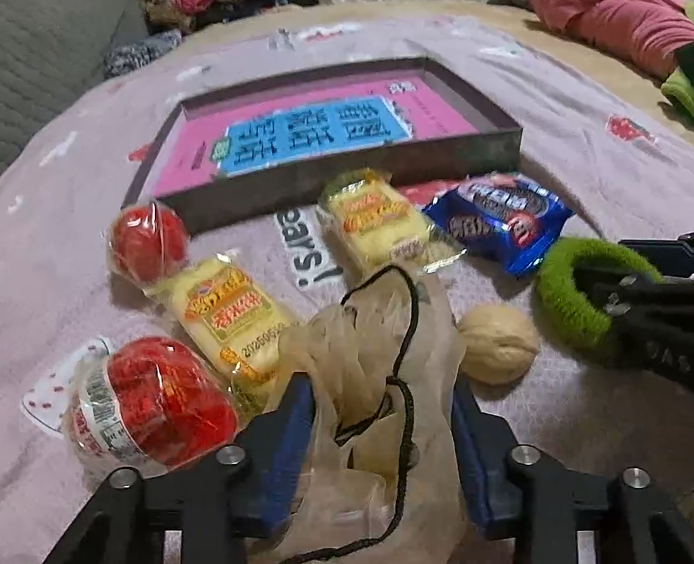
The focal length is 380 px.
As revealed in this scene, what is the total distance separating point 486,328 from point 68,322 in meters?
0.239

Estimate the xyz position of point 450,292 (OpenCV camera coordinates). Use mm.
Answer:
(49, 5, 175)

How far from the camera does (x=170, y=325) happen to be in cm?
18.5

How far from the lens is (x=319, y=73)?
15.52 inches

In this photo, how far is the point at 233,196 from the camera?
24.2cm

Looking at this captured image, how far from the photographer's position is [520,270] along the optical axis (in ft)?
0.537

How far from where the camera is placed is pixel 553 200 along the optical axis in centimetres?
17.9

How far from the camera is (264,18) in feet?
3.882

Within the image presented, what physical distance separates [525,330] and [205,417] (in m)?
0.121

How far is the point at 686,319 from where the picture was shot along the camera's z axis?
84 millimetres

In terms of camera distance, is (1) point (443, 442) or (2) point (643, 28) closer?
(1) point (443, 442)

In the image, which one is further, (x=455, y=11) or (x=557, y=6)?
(x=455, y=11)

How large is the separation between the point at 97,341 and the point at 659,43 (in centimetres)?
88.5

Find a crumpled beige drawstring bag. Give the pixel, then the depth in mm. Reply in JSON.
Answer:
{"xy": [371, 356], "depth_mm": 109}

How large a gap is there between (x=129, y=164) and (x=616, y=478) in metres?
0.444

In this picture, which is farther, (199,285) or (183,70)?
(183,70)

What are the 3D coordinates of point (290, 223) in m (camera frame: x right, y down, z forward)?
(-0.037, -0.038, 0.244)

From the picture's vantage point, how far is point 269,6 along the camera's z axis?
149.7 cm

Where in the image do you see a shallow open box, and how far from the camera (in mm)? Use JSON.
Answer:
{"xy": [327, 137], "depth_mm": 315}
